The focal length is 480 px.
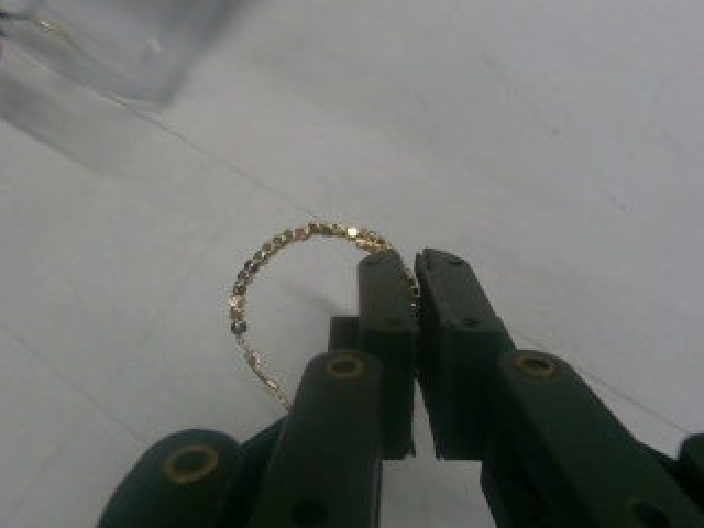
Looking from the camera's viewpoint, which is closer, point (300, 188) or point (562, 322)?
point (562, 322)

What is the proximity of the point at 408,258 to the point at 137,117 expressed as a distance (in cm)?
12.1

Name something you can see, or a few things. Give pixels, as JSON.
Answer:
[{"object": "clear drawer", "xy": [122, 42]}, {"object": "thin gold bracelet", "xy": [280, 238]}]

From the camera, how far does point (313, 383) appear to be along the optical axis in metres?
0.07

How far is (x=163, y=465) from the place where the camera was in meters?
0.06

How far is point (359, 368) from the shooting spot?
7.3 cm

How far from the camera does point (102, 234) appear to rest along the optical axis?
17.7 cm

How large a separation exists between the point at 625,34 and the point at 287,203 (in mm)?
140

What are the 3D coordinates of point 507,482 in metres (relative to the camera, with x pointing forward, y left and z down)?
(0.067, -0.022, 0.031)

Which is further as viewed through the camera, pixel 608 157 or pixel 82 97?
pixel 82 97

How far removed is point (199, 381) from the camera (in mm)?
156

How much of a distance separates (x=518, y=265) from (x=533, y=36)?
0.299 ft

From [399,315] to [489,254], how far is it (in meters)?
0.08

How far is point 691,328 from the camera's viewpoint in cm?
14.1

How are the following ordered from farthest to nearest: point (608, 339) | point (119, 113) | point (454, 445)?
point (119, 113) → point (608, 339) → point (454, 445)

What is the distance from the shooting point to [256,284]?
0.535 ft

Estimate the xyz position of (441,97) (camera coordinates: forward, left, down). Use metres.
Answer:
(0.175, -0.033, -0.061)

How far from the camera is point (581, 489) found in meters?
0.05
